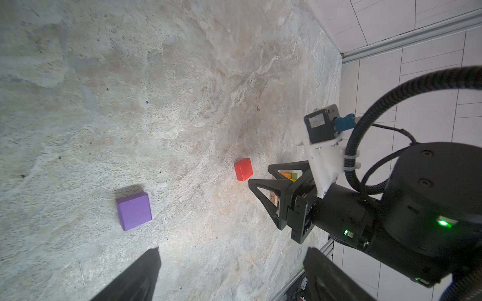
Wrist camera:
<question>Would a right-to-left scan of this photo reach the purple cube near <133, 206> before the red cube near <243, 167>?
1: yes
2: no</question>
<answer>2: no</answer>
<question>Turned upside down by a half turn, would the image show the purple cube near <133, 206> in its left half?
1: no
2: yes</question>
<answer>1: no</answer>
